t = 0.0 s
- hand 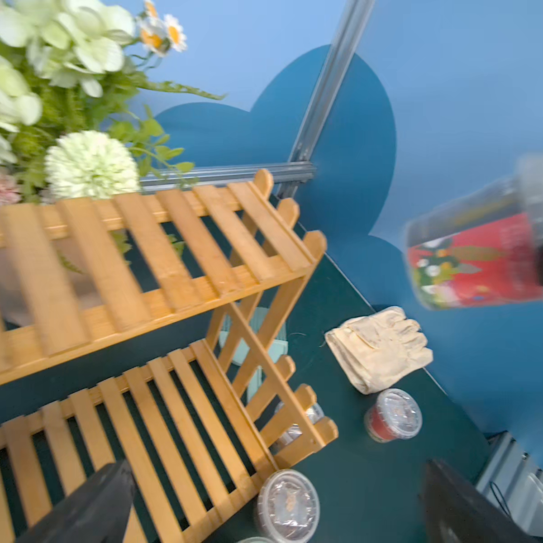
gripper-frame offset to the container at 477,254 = Right 4 inches, up 2 inches, forward 3 inches
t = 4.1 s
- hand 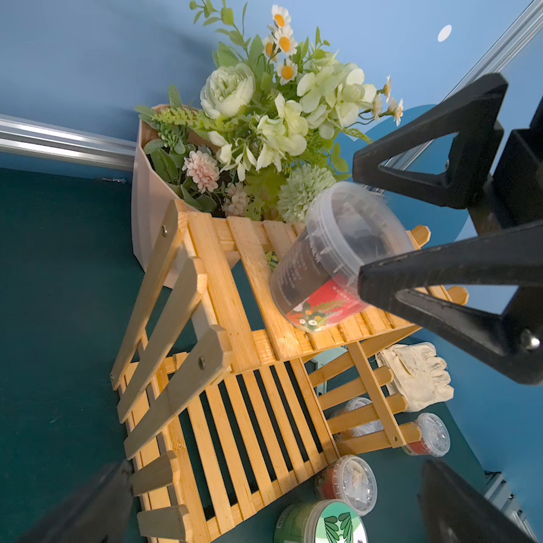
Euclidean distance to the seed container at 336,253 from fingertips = 3 inches
